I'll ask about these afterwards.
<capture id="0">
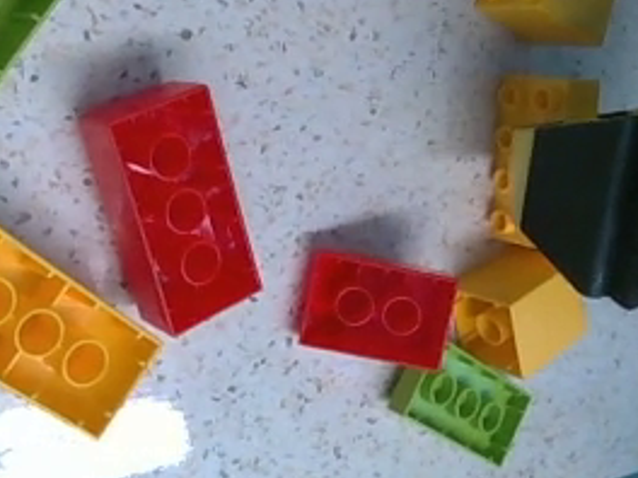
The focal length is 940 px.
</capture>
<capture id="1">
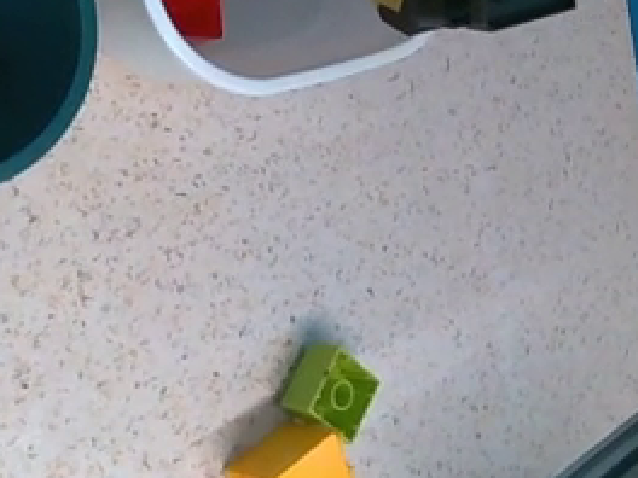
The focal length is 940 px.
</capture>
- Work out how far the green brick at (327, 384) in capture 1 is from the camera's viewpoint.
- The green brick at (327, 384) in capture 1 appears at a camera distance of 0.407 meters.
